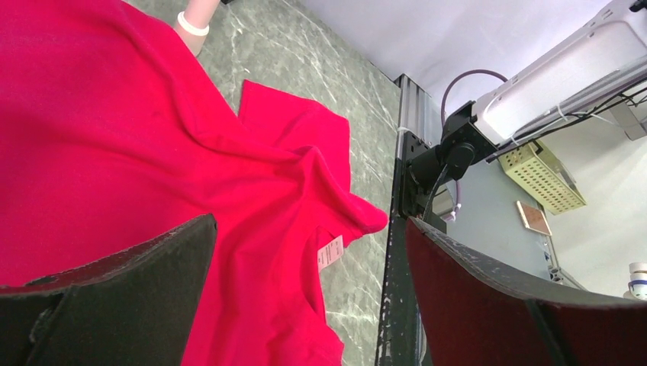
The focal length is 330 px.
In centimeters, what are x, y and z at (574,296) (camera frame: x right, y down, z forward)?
(4.9, 2.2, 6.4)

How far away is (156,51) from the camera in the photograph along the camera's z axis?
33.1 cm

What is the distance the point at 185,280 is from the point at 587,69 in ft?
1.53

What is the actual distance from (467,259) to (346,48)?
623 millimetres

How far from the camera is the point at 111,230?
264 mm

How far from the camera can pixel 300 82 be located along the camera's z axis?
50.9cm

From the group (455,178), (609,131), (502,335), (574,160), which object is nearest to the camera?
(502,335)

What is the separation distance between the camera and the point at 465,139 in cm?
47.2

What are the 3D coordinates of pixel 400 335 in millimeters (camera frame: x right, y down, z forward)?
(97, 187, 405)

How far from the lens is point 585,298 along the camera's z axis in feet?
0.20

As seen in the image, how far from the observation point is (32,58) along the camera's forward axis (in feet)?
0.86

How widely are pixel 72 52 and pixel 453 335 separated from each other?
358mm

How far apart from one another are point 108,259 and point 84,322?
0.03 meters

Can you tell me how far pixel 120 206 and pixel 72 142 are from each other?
0.212 ft

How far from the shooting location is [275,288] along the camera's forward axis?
1.067 feet

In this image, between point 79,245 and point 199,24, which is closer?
point 79,245

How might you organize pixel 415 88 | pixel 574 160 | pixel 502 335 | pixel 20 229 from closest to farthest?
pixel 502 335 → pixel 20 229 → pixel 415 88 → pixel 574 160

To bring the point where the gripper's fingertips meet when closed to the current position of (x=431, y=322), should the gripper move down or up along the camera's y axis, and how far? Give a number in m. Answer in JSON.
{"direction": "down", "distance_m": 0.030}

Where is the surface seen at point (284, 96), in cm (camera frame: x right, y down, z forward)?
(-5.4, -12.5, 46.6)

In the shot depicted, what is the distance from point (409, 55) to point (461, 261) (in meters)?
0.71

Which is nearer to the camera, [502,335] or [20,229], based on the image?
[502,335]

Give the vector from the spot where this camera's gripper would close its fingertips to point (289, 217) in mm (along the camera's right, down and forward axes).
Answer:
(-26, 14, 170)

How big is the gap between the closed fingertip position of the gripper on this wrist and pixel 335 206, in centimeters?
21.7

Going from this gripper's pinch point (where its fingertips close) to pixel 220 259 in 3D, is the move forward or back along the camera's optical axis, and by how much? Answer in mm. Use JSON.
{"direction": "forward", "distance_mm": 155}

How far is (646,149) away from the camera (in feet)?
3.23

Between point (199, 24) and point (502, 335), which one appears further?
point (199, 24)

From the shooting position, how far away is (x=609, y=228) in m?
1.30
